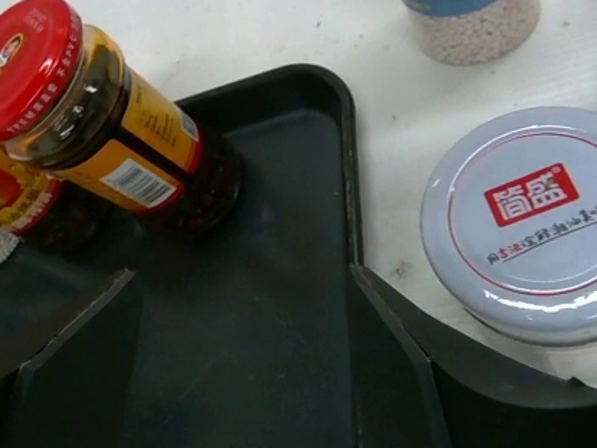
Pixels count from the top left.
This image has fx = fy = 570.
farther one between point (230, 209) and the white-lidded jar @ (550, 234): point (230, 209)
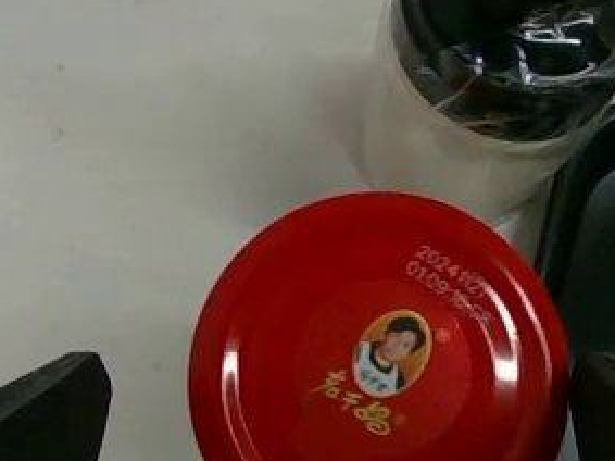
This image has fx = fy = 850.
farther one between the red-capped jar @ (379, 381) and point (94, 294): point (94, 294)
